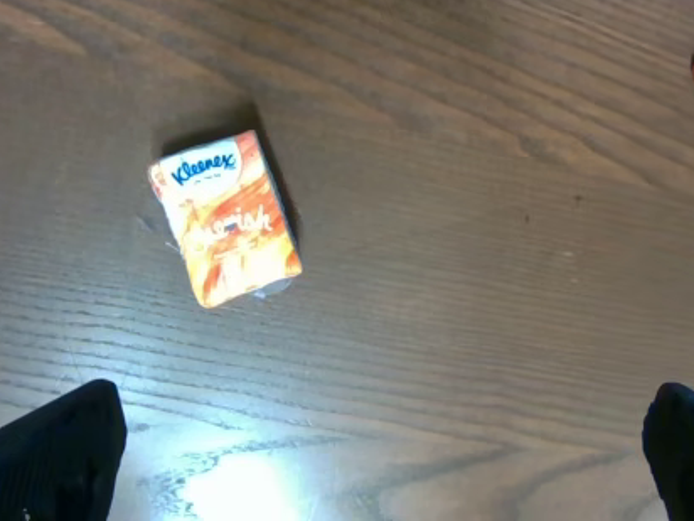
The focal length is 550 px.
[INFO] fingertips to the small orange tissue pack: 7 inches
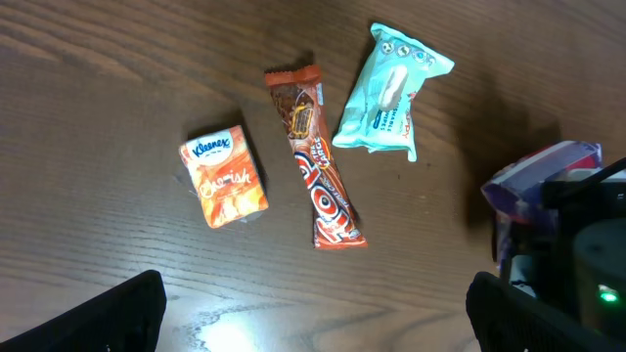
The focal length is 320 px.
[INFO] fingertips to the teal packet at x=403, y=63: 10 inches
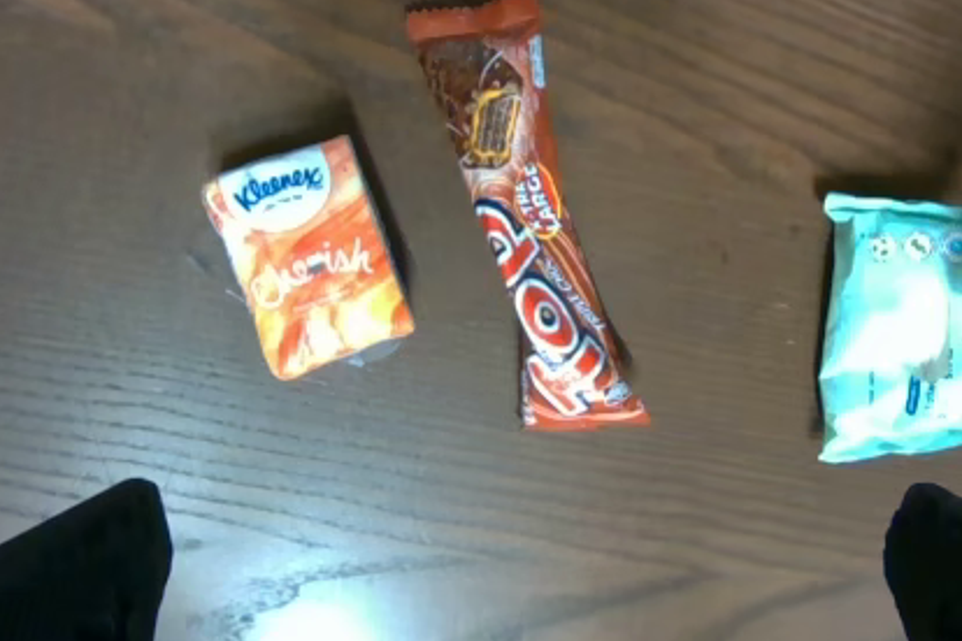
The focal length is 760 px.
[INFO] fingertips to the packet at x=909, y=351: 12 inches
